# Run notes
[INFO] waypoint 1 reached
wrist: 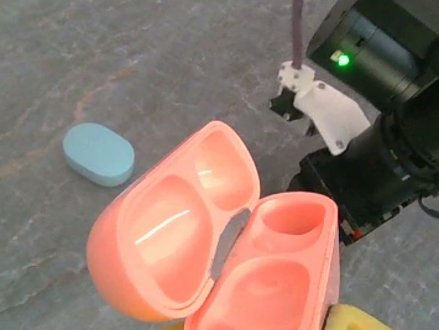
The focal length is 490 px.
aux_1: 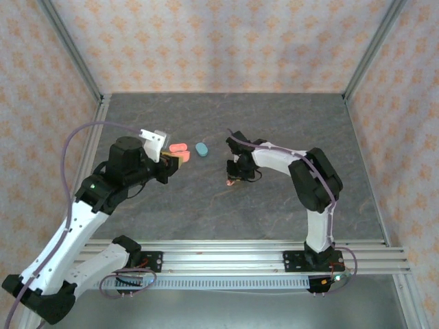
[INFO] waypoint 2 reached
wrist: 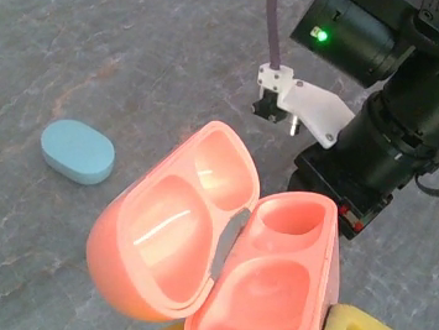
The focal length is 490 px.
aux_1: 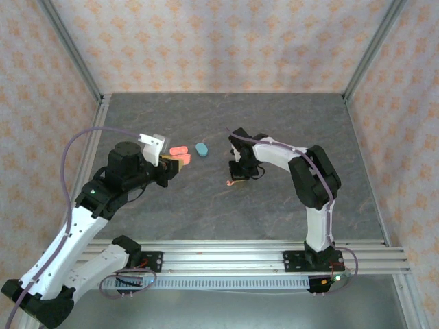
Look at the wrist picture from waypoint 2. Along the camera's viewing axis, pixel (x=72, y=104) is 0.437 m out.
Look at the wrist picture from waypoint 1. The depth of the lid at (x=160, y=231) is 0.083 m.
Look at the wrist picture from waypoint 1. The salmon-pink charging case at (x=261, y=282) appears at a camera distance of 0.087 m.
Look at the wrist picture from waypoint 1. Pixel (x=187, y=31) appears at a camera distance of 0.515 m.
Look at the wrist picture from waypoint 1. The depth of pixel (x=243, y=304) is 0.083 m.
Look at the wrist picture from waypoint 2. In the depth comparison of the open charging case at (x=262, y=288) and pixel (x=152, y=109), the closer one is the open charging case at (x=262, y=288).
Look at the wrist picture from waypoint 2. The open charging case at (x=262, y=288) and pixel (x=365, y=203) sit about 0.256 m from each other.
